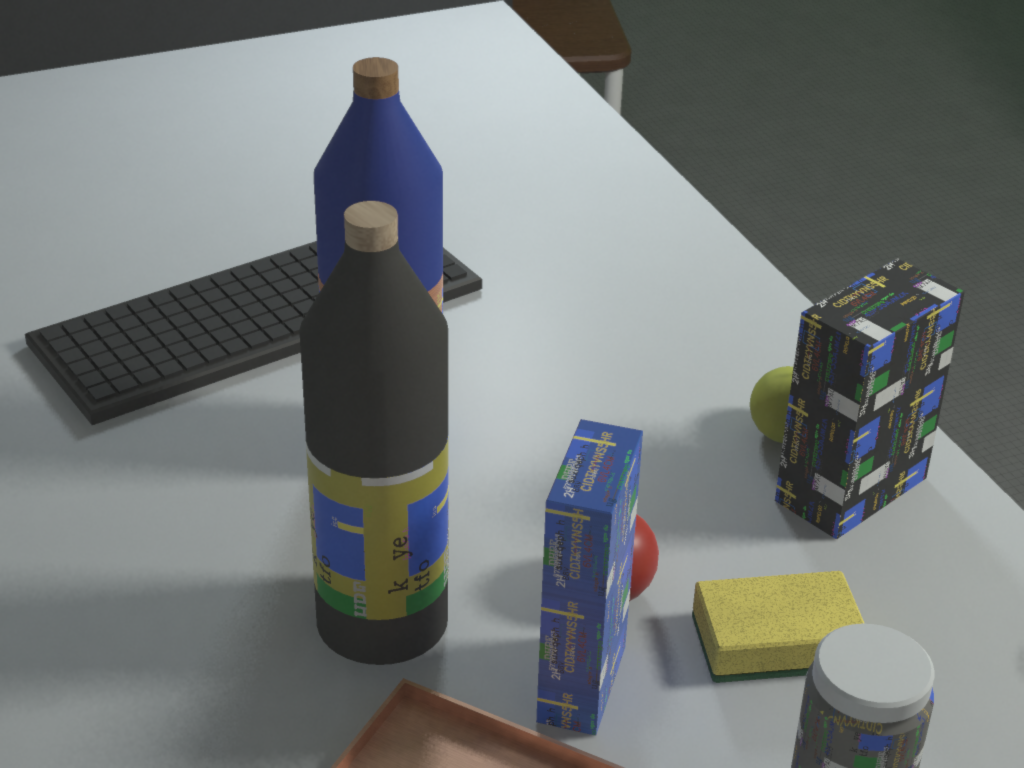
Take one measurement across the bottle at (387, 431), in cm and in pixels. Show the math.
Real span ≈ 8.5 cm
Endpoints: (306, 436), (447, 429)
Apparent span = √((447 - 306)² + (436 - 429)²) = 141 px
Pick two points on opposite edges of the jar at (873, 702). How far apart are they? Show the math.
Real span ≈ 6.8 cm
Endpoints: (804, 691), (931, 712)
Apparent span = √((931 - 804)² + (712 - 691)²) = 129 px
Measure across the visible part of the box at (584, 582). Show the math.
Real span ≈ 19.7 cm
Endpoints: (572, 730), (598, 422)
Apparent span = √((598 - 572)² + (730 - 422)²) = 309 px
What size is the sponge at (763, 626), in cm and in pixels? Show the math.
Real span ≈ 10.7 cm
Endpoints: (697, 632), (862, 619)
Apparent span = √((862 - 697)² + (632 - 619)²) = 166 px
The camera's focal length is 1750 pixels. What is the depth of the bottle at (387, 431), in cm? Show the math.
Distance from the camera = focal length · real span / apparent span = 1750 · 8.5 / 141 = 105.5 cm
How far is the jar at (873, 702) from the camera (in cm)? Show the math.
Distance from the camera = focal length · real span / apparent span = 1750 · 6.8 / 129 = 92.2 cm
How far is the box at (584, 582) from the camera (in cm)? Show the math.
Distance from the camera = focal length · real span / apparent span = 1750 · 19.7 / 309 = 111.6 cm
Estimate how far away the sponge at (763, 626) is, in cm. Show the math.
Distance from the camera = focal length · real span / apparent span = 1750 · 10.7 / 166 = 112.8 cm
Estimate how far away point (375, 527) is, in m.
1.067
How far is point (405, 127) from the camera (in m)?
1.159
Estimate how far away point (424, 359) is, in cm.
101.1
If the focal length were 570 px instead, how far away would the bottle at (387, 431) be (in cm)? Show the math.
Distance from the camera = focal length · real span / apparent span = 570 · 8.5 / 141 = 34.4 cm
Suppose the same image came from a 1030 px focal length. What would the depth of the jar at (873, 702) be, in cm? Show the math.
Distance from the camera = focal length · real span / apparent span = 1030 · 6.8 / 129 = 54.3 cm
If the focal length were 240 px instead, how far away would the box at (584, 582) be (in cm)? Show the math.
Distance from the camera = focal length · real span / apparent span = 240 · 19.7 / 309 = 15.3 cm
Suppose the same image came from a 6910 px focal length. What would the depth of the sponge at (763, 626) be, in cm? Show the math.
Distance from the camera = focal length · real span / apparent span = 6910 · 10.7 / 166 = 445.4 cm
